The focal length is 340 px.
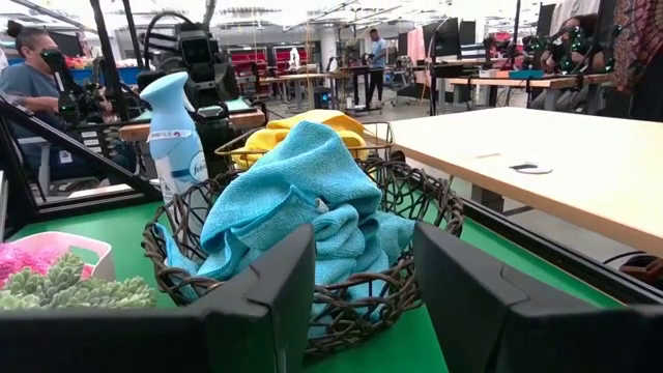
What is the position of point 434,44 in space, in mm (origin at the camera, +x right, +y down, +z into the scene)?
(1331, -1826, 4309)

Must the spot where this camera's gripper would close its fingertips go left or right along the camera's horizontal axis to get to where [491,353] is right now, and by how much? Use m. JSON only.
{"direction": "right", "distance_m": 0.020}

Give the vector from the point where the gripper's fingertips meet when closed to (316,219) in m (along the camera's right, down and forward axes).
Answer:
(-0.023, 0.011, 0.187)

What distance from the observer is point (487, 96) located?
4.000 metres

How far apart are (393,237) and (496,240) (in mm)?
172

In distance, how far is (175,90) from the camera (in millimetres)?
399

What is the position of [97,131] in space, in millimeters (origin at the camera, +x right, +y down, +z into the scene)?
(-1404, -330, 2008)

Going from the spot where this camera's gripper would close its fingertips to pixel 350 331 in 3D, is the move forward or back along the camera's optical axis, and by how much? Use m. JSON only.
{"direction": "forward", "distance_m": 0.155}

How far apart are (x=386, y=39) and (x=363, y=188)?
5.697 metres

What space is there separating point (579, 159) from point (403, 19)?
17.265ft

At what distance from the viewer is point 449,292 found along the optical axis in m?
0.082

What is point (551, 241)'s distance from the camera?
1.369ft

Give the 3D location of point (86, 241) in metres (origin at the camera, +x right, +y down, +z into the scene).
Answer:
(-0.264, 0.060, 0.360)

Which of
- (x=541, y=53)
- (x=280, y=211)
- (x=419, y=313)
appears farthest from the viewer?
(x=541, y=53)

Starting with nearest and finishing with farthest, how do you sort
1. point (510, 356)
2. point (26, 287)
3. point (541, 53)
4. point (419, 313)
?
point (510, 356)
point (26, 287)
point (419, 313)
point (541, 53)

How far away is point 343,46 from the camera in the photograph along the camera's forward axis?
17.569 ft

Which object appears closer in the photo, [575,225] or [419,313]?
[419,313]

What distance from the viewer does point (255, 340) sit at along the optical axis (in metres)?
0.052

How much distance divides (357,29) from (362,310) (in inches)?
225.88

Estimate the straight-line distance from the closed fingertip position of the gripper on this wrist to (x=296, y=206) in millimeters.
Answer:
180

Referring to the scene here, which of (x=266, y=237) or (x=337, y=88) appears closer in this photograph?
(x=266, y=237)

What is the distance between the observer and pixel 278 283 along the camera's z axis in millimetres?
67

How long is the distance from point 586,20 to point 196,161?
412.7 centimetres

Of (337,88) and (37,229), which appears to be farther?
(337,88)

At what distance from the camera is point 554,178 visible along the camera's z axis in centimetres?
60.9

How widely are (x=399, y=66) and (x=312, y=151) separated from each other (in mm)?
5417

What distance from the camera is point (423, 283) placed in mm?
97
